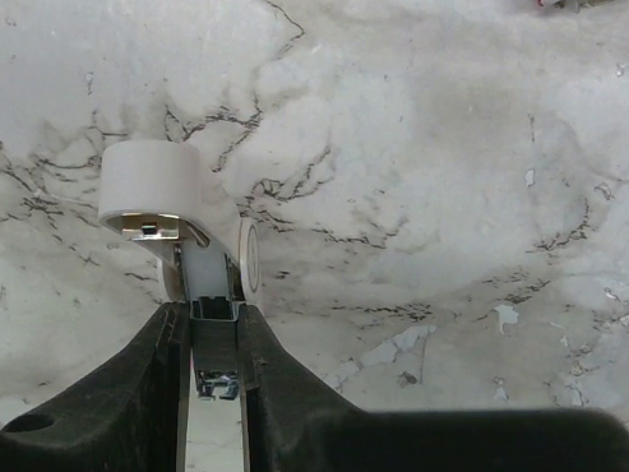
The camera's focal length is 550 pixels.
<question>I need to know which of the stapler at [148, 183] and the point at [33, 95] is farther from the camera.</question>
<answer>The point at [33, 95].</answer>
<question>Estimate, in the real 3D scene, the distance from the stapler at [148, 183] to the point at [33, 95]. Roughly is fine.</question>
<answer>Around 9 cm.</answer>
<question>Tell me the distance from the viewpoint to the point at [623, 93]. Roughly is fine.</question>
<answer>Around 17 cm.</answer>
<question>Looking at this photo, what's the depth of the point at [278, 243]? Roughly is fine.</question>
<answer>Around 18 cm.</answer>
<question>Give the depth of the point at [523, 4] relative to the camera. Roughly is fine.</question>
<answer>Around 16 cm.</answer>
<question>Need depth of the point at [296, 183] from the camera. Roughly is fine.</question>
<answer>Around 18 cm.</answer>
<question>Estimate the camera's range to the point at [429, 22]. Roughly is fine.</question>
<answer>Around 16 cm.</answer>
<question>From where this photo was taken, how far away is the point at [380, 8]? Roughly is fine.</question>
<answer>Around 16 cm.</answer>
